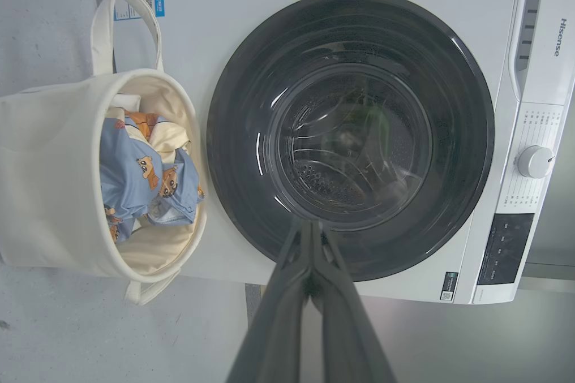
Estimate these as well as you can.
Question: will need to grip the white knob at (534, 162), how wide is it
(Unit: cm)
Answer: 5.2 centimeters.

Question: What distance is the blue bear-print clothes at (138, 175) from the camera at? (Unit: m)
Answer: 0.347 meters.

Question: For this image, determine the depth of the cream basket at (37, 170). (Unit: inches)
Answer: 12.3 inches.

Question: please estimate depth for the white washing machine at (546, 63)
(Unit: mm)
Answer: 421 millimeters.

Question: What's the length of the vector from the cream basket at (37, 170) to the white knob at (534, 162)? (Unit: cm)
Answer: 70.7 centimeters.

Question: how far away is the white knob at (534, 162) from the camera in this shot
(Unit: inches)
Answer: 17.9 inches.

